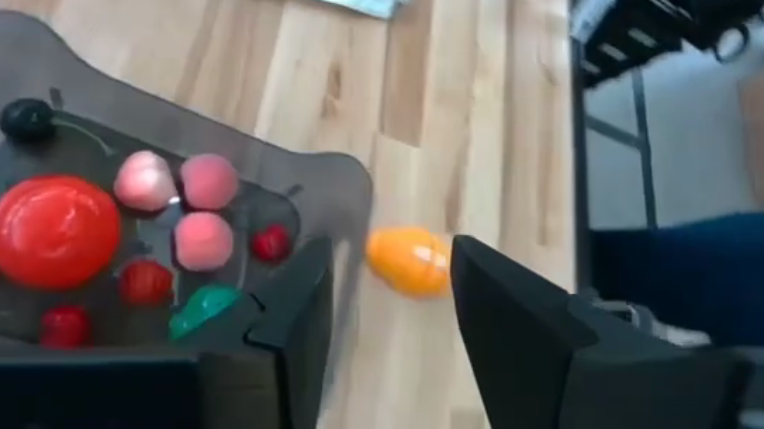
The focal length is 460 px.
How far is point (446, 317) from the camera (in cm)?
34.4
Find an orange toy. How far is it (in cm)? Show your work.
Position in the image: (407, 252)
Edge pixels: (408, 227), (408, 294)
Span in pixels = 294 - 227 = 67 px
Physical span ≈ 4.7 cm
Distance from the camera = focal length * physical span / span in pixels = 460 * 4.7 / 67 = 32.3 cm
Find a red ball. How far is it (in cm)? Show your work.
Position in the image: (54, 222)
Edge pixels: (54, 176), (54, 289)
Span in pixels = 289 - 176 = 113 px
Physical span ≈ 5.2 cm
Distance from the camera = focal length * physical span / span in pixels = 460 * 5.2 / 113 = 21.2 cm
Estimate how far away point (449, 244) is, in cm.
36.1
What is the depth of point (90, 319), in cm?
23.8
